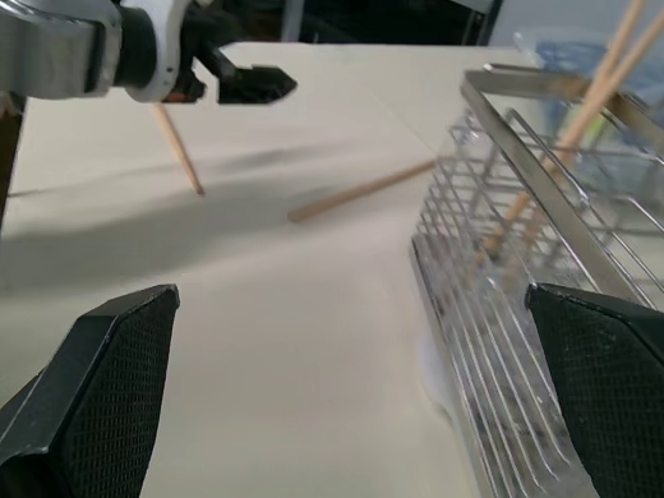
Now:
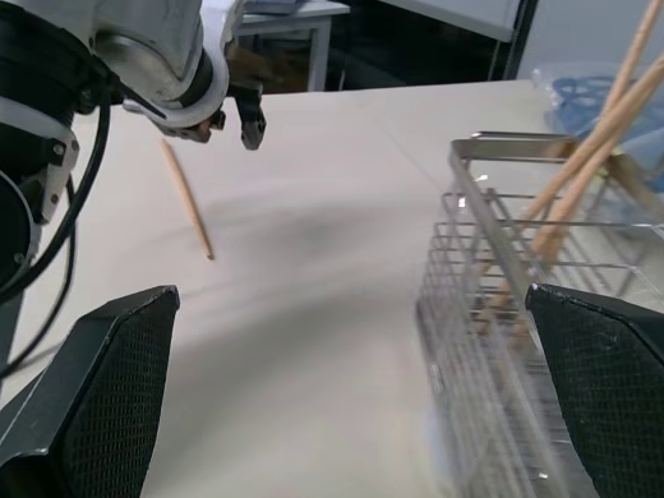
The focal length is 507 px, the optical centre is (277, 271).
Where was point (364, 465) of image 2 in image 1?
[365, 389]
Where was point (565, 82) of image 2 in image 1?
[547, 46]
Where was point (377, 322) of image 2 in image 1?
[370, 261]
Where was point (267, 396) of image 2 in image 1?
[266, 325]
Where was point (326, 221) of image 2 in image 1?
[315, 166]
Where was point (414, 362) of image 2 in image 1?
[407, 298]
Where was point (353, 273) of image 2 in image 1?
[344, 215]
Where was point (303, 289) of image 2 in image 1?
[295, 227]
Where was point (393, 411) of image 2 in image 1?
[390, 342]
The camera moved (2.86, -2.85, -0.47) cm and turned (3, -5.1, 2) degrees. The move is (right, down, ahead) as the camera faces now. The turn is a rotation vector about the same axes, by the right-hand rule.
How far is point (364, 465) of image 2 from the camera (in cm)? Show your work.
Same point in image 1: (365, 389)
Lens distortion: small
Corrected for the turn = (365, 389) rotated by (-3, 5.1, -2) degrees = (419, 416)
Parallax in x = 419 − 364 = 55 px
Pixels from centre = 419 − 277 = 142 px
Depth = (focal length × move right − pixels from centre × move ahead) ÷ parallax = (507 × 2.86 − 142 × (-0.47)) ÷ 55 = (1450.02 − (-66.74)) ÷ 55 = 1516.76 ÷ 55 = 27.6 cm
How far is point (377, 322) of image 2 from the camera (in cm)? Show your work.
Same point in image 1: (370, 261)
Lens distortion: small
Corrected for the turn = (370, 261) rotated by (-3, 5.1, -2) degrees = (418, 284)
Parallax in x = 418 − 377 = 41 px
Pixels from centre = 418 − 277 = 141 px
Depth = (focal length × move right − pixels from centre × move ahead) ÷ parallax = (507 × 2.86 − 141 × (-0.47)) ÷ 41 = (1450.02 − (-66.27)) ÷ 41 = 1516.29 ÷ 41 = 37.0 cm
